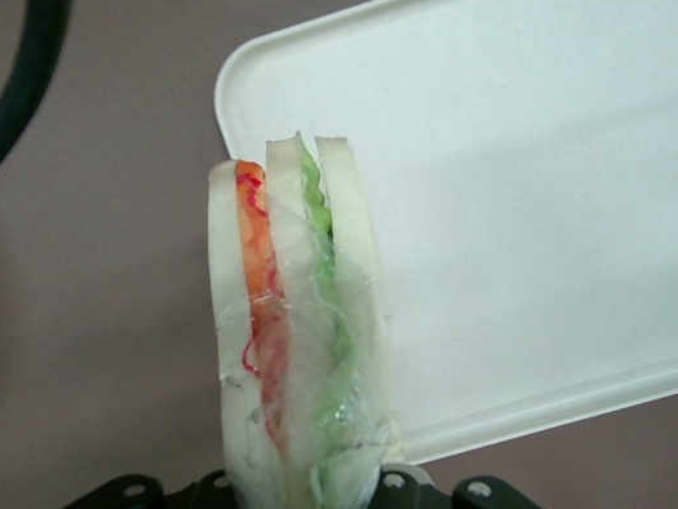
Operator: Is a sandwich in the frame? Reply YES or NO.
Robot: YES.
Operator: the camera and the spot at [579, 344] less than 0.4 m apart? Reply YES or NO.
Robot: YES.
